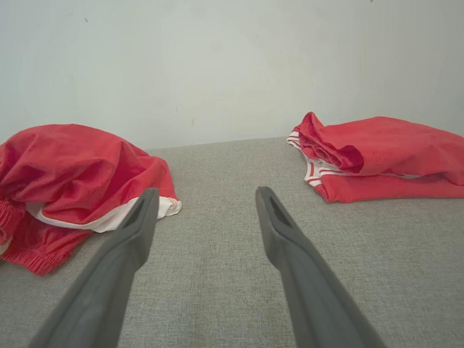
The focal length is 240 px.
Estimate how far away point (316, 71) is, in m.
0.52
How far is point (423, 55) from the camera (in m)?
0.48
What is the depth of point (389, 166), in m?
0.23
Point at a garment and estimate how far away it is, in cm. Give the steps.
Position in the image: (53, 188)
Edge pixels: (17, 134), (72, 252)
Size in the image = sqrt((72 - 17)^2 + (252 - 134)^2) = 130 px
Physical size: about 11.7 cm
Distance = focal length * physical size / size in the image = 240 * 11.7 / 130 = 21.6 cm
